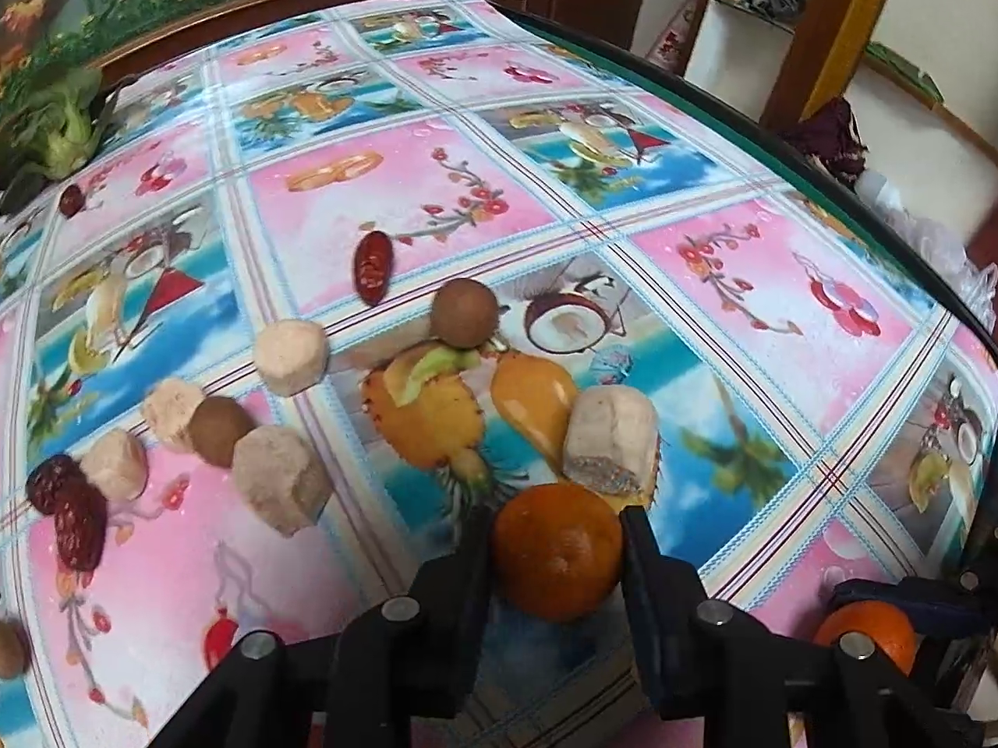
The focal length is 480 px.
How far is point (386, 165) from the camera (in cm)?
22.1
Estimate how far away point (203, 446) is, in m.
0.112
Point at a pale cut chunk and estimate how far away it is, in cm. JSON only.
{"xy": [610, 435], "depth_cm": 12.5}
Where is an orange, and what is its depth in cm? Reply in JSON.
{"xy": [557, 551], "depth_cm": 10.1}
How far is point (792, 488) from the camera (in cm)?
15.3
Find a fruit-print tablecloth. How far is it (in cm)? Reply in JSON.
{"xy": [715, 278], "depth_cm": 21.0}
